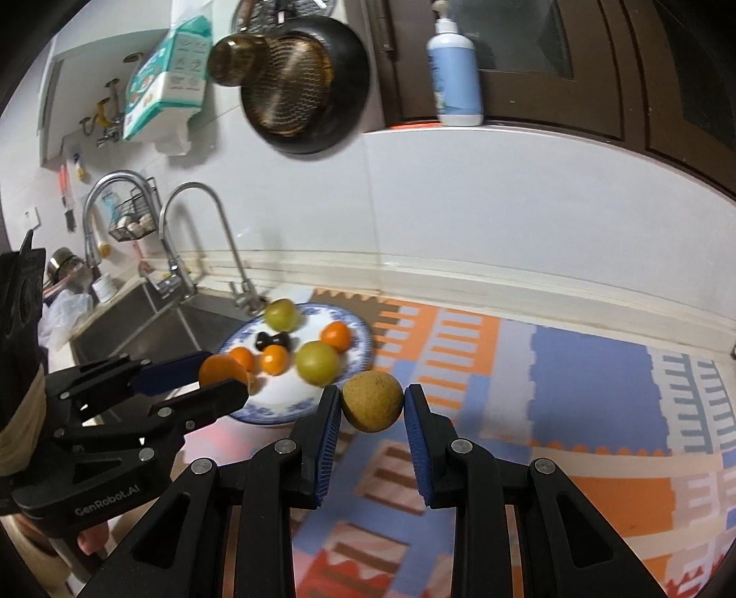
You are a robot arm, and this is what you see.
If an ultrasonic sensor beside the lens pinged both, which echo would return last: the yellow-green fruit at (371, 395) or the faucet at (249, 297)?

the faucet

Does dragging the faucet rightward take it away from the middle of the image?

no

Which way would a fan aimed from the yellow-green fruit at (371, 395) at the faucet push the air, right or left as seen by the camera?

left

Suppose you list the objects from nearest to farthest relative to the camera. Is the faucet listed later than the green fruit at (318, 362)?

yes

